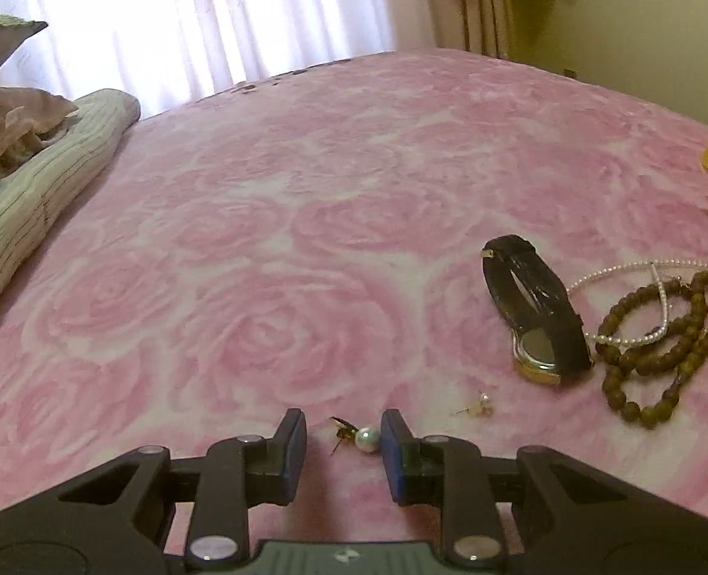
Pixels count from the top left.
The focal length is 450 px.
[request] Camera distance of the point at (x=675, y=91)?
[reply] ~1135 millimetres
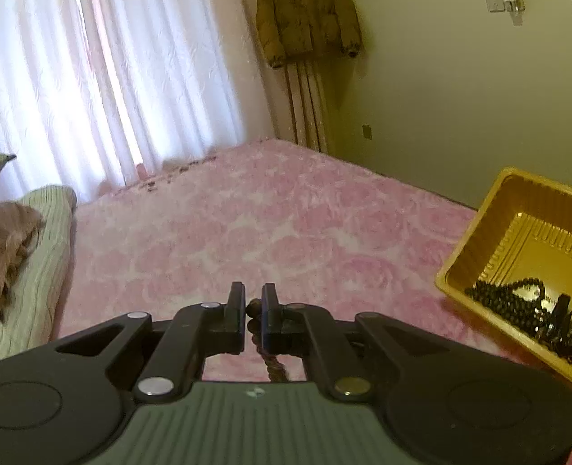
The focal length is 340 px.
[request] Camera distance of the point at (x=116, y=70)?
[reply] ~1419 millimetres
